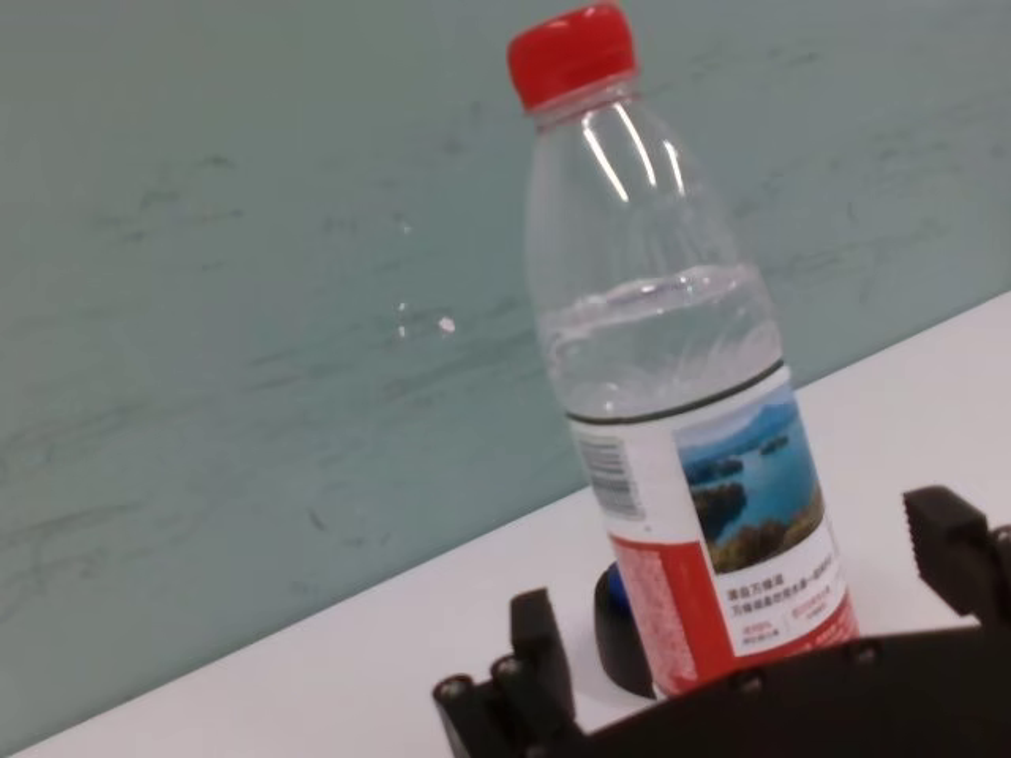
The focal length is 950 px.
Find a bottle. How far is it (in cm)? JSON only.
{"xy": [657, 332], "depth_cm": 23.6}
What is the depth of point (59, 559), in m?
0.468
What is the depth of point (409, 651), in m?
0.446
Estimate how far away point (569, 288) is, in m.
0.249
